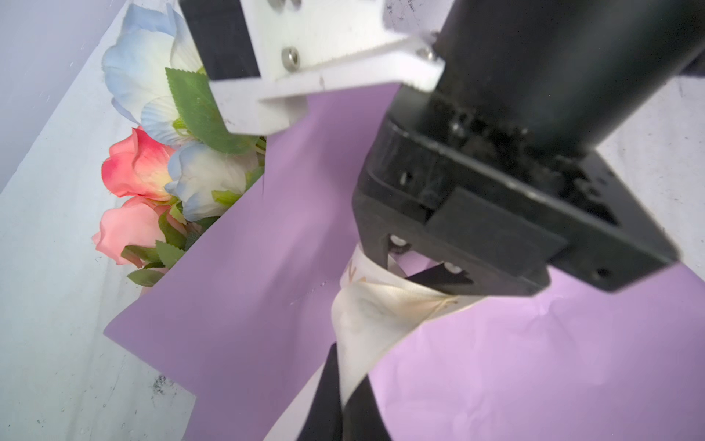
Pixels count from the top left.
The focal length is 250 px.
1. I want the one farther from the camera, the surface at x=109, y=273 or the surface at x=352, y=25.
the surface at x=109, y=273
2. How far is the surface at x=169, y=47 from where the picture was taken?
0.149 metres
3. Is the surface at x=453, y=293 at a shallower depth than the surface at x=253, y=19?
nope
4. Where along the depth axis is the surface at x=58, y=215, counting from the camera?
0.272 metres
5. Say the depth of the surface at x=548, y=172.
0.061 metres
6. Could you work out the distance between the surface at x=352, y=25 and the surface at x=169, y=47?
0.142 metres
